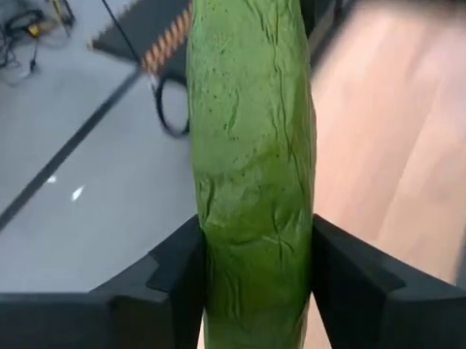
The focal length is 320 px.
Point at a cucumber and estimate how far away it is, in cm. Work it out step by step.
Location: (250, 145)
Edges: (193, 177), (315, 171)
Apparent size = sqrt((315 - 193)**2 + (177 - 171)**2) = 122 px
Physical size ~ 3.3 cm
Depth = focal length * physical size / apparent size = 320 * 3.3 / 122 = 8.7 cm
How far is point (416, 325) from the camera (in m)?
0.05
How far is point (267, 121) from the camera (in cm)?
7.9
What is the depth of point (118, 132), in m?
1.55
